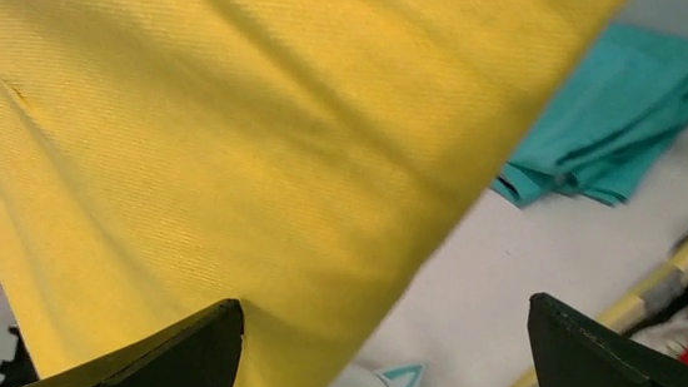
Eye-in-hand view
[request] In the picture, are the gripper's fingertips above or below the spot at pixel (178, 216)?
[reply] Below.
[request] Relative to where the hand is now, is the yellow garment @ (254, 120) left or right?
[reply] Left.
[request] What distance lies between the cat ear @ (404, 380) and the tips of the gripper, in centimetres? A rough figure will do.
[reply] ~29cm.
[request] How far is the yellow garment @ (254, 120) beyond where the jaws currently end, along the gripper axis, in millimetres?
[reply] ~26mm.
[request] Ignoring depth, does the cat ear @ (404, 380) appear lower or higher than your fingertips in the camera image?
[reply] Lower.
